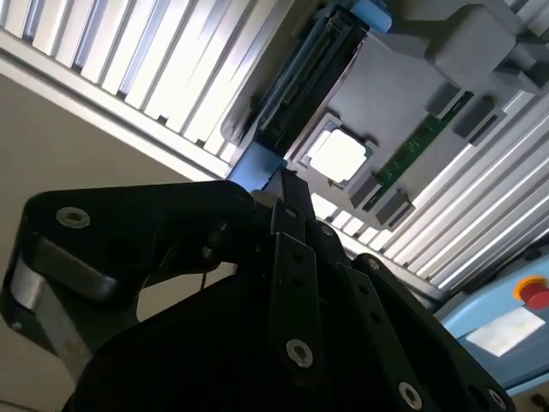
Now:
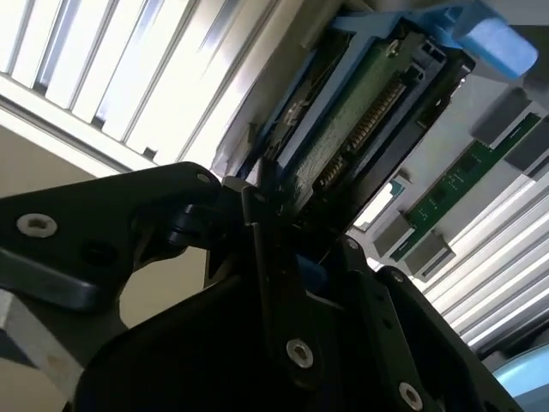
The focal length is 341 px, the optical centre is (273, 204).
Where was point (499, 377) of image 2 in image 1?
[458, 312]
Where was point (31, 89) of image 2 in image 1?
[69, 69]
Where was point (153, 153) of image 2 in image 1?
[166, 119]
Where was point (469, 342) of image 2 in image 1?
[439, 286]
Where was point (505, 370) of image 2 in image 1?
[464, 305]
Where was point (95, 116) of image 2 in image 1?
[119, 90]
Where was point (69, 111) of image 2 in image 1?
[99, 85]
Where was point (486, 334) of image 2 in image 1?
[452, 277]
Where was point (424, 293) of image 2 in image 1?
[393, 241]
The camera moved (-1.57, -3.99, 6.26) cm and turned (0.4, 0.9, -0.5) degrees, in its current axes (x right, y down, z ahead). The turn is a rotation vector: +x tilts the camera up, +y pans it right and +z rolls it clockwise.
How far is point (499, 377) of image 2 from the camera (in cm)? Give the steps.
In image 1: (458, 312)
Lens distortion: small
Corrected for the turn = (458, 312) rotated by (-0.4, -0.9, 0.5) degrees = (451, 315)
Parallax in y = 315 − 377 = -62 px
Pixels from centre = 315 − 204 = 111 px
Depth = (focal length × move down − pixels from centre × move ahead) / parallax = (341 × (-3.99) − 111 × 6.26) / (-62) = (-1360.59 − 694.86) / (-62) = -2055.45 / (-62) = 33.2 cm
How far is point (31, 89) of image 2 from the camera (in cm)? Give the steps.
In image 1: (69, 69)
Lens distortion: small
Corrected for the turn = (69, 69) rotated by (-0.4, -0.9, 0.5) degrees = (63, 69)
Parallax in x = 63 − 31 = 32 px
Pixels from centre = 63 − 273 = -210 px
Depth = (focal length × move right − pixels from centre × move ahead) / parallax = (341 × (-1.57) − (-210) × 6.26) / 32 = (-535.37 − (-1314.6)) / 32 = 779.23 / 32 = 24.4 cm
